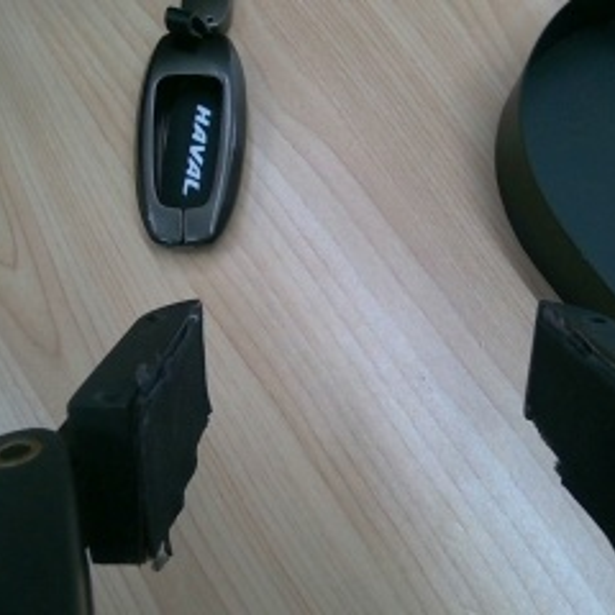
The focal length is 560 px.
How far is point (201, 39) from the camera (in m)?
0.21
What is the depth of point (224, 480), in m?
0.19
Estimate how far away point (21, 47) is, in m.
0.23
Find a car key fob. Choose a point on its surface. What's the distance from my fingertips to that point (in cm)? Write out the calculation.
Where the fingertips would meet: at (363, 339), depth: about 11.2 cm
Car key fob: at (190, 144), depth: about 20.7 cm
Forward = object depth - fingertip depth = 20.7 - 11.2 = 9.5 cm
Right of the fingertips: about -5.7 cm
Down from the fingertips: about -6.7 cm
Total distance = sqrt(forward^2 + right^2 + down^2) = sqrt(9.5^2 + (-5.7)^2 + (-6.7)^2) = 12.9 cm
